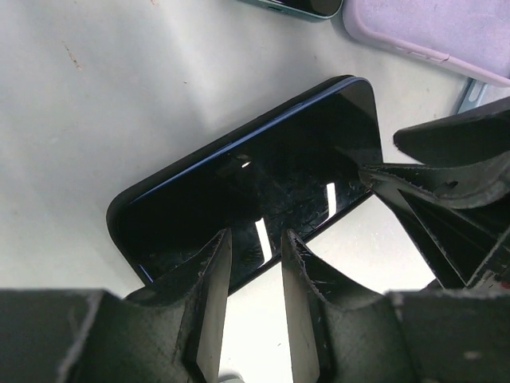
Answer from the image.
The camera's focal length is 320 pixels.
Question: Say someone nudges the case at <463, 36> straight toward the middle of the picture. Would it slide left or right?
Answer: left

Question: If the case at <463, 36> were pushed to the left in the image, would it end up nearer the photo's centre?
Answer: yes

